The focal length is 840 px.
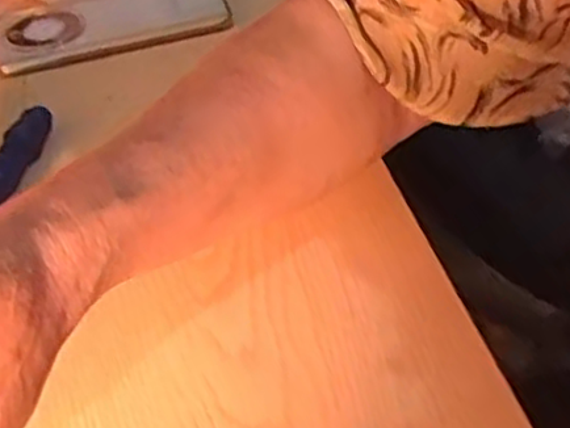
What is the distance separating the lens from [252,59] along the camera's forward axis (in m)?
0.33

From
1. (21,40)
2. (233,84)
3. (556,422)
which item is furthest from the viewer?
(556,422)

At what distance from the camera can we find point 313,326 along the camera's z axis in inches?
14.64

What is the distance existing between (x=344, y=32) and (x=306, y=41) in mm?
24

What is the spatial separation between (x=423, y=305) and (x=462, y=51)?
4.35 inches

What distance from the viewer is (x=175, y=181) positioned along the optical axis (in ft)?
0.91

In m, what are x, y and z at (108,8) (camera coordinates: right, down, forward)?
(-0.130, -0.151, 0.607)

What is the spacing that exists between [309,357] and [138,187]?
0.13 metres

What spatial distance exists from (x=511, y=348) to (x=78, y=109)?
0.78 meters

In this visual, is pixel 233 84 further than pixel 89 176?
Yes

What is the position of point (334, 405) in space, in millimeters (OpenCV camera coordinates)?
(19, 74, 340)

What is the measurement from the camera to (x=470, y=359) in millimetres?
347

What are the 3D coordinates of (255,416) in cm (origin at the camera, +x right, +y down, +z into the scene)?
(-1.2, 7.9, 33.8)

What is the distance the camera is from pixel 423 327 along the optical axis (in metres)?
0.36

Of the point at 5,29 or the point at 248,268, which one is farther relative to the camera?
the point at 5,29

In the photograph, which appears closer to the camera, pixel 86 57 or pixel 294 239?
pixel 294 239

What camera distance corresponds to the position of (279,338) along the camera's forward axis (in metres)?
0.37

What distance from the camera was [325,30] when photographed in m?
0.35

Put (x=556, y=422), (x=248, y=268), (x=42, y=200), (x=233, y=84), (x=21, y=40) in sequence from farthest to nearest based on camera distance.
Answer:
1. (x=556, y=422)
2. (x=21, y=40)
3. (x=248, y=268)
4. (x=233, y=84)
5. (x=42, y=200)

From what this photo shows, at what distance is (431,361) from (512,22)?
142 millimetres

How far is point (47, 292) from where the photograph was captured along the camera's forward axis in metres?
0.23

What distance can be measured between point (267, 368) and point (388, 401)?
5.1cm

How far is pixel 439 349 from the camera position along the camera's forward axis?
354 millimetres
